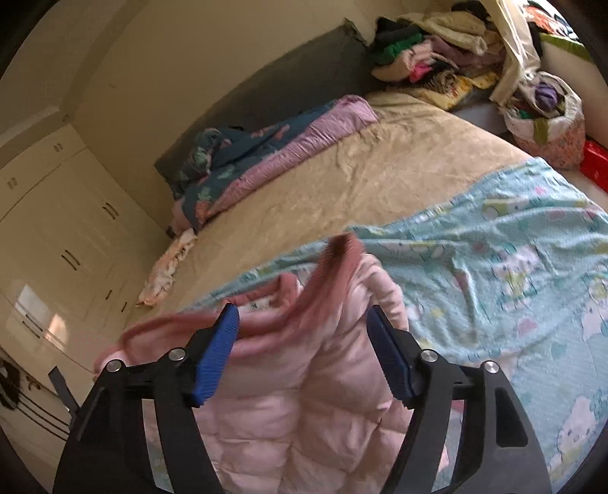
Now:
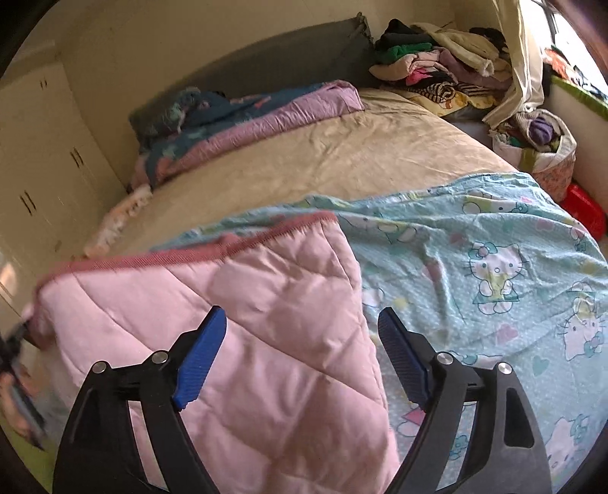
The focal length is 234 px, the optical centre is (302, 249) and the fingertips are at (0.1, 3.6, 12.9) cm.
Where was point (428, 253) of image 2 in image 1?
[456, 266]
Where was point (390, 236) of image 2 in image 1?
[423, 255]
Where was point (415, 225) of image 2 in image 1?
[443, 243]
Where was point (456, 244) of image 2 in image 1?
[479, 252]
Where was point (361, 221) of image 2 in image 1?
[397, 246]
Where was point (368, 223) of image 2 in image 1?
[403, 247]
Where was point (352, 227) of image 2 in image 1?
[390, 252]
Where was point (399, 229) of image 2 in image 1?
[429, 249]
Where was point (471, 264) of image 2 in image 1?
[493, 269]
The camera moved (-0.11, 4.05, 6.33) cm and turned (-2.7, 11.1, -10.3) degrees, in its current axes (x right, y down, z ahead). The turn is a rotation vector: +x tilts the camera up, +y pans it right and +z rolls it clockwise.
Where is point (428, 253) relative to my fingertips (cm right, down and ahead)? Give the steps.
Match in image 1: (456, 266)
Lens distortion: too large to triangulate
Depth by eye ≈ 27.8 cm
Right of the camera ≈ 16.8 cm
Down from the camera ≈ 0.6 cm
From the fingertips = (right, down, depth) - fingertips = (16.8, 0.6, 27.8) - (0.1, 3.6, 12.9) = (16.7, -3.0, 14.9) cm
Between the fingers? no
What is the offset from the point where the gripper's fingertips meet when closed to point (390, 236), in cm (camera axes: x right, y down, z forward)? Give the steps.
Match in image 1: (423, 255)
Lens distortion: too large to triangulate
Depth by eye ≈ 31.9 cm
Right of the camera ≈ 12.6 cm
Down from the camera ≈ -1.8 cm
From the fingertips = (right, down, depth) - fingertips = (12.6, -1.8, 31.9) - (0.1, 3.6, 12.9) = (12.5, -5.4, 19.0) cm
Between the fingers? no
